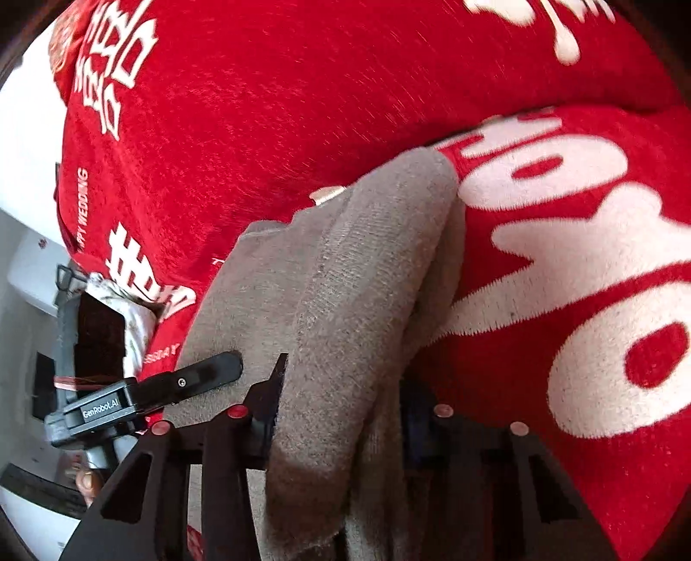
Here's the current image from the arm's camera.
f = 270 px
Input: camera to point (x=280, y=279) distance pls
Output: Around 6.6 in.
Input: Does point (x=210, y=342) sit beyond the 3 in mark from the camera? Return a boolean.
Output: true
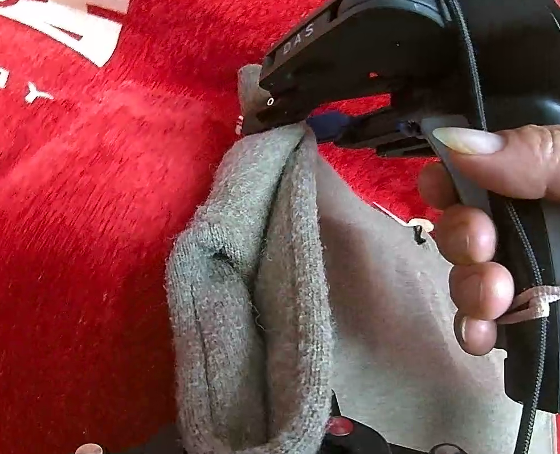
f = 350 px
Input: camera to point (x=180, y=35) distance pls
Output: Around 11.9 in.
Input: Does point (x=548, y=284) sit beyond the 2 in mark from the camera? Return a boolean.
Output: true
